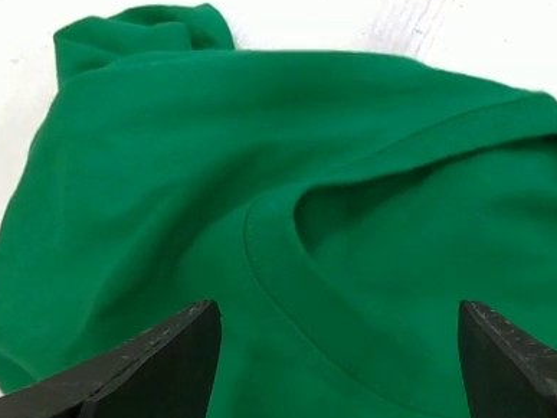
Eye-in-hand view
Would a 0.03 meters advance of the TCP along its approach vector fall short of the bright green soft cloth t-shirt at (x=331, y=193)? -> Yes
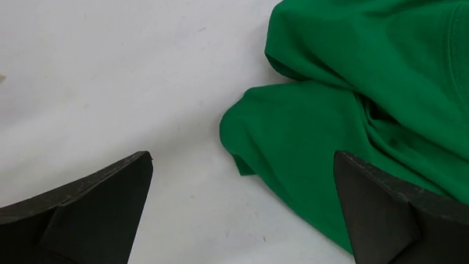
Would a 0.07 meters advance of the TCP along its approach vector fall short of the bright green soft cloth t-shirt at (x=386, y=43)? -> Yes
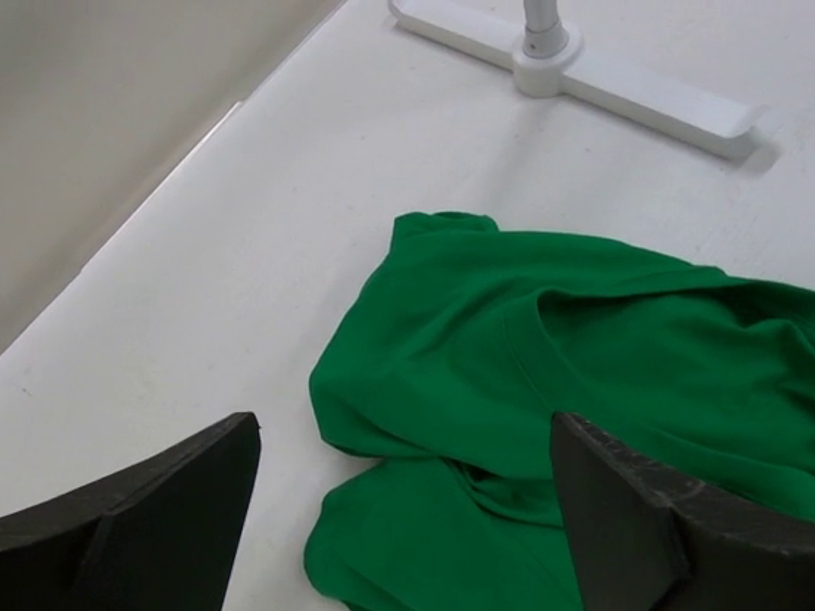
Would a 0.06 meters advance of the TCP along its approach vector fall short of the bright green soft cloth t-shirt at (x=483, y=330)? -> Yes
